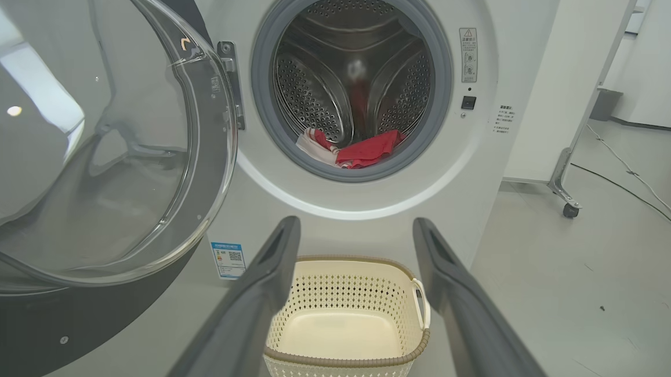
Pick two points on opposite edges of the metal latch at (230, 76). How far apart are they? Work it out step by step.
Real size ~ 13.8 cm
Edge pixels: (224, 41), (240, 129)
Apparent size = sqrt((240 - 224)**2 + (129 - 41)**2) = 89 px
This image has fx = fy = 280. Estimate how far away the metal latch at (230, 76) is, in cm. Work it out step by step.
Depth = focal length * real size / apparent size = 280 * 13.8 / 89 = 43.4 cm
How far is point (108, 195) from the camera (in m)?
0.274
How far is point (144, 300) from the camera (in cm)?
33.2
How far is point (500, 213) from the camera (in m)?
1.099
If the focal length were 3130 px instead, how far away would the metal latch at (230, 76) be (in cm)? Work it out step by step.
Depth = focal length * real size / apparent size = 3130 * 13.8 / 89 = 485.3 cm
